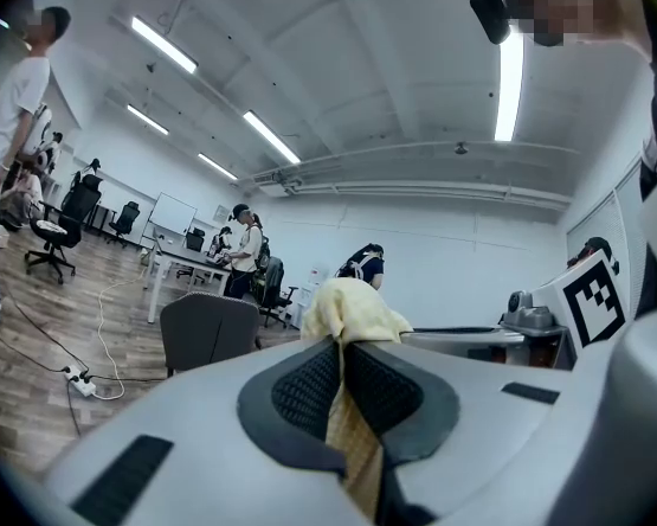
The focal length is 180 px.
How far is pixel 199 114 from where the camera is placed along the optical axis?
267.0 centimetres

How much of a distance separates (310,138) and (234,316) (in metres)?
3.603

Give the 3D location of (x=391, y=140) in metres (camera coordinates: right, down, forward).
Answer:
(1.123, -2.219, 2.691)

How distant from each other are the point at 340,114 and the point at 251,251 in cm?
268.0

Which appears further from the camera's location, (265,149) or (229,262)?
(265,149)

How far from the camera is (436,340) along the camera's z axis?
0.384ft

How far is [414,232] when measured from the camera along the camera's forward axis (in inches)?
105.51

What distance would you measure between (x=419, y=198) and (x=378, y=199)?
0.780 m

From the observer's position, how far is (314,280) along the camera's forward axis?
3232mm

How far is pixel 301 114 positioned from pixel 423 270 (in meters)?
3.267

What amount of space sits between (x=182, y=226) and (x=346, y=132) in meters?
4.974

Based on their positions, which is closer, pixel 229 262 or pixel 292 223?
pixel 229 262

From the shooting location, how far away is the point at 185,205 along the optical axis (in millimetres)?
4232

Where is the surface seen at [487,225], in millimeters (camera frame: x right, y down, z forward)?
(2388, -527, 2088)

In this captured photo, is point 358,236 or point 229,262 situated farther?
point 358,236

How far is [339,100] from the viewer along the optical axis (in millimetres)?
2207

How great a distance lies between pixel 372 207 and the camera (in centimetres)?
321.8

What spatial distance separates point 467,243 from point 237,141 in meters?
5.167

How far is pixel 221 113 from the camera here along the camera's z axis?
2.635 meters

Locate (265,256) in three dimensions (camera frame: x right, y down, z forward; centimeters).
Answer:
(-74.2, -7.1, 206.2)

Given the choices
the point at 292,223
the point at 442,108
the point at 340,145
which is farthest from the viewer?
the point at 292,223

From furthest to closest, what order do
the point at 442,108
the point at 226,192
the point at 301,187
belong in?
the point at 226,192 → the point at 301,187 → the point at 442,108

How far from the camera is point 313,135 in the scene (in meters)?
2.983
